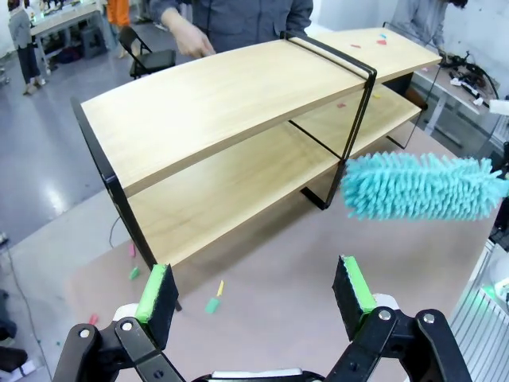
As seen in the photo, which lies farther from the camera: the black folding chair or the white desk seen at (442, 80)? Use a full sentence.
Between the black folding chair and the white desk seen at (442, 80), the object deeper in the scene is the black folding chair.
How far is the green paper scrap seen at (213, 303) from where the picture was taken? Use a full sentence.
The distance from the camera to the green paper scrap seen at (213, 303) is 518 millimeters.
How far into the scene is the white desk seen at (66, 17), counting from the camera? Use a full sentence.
The white desk seen at (66, 17) appears at a camera distance of 2265 millimeters.
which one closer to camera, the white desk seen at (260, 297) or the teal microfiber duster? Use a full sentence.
Comparing the white desk seen at (260, 297) with the teal microfiber duster, the nearer to the camera is the teal microfiber duster.
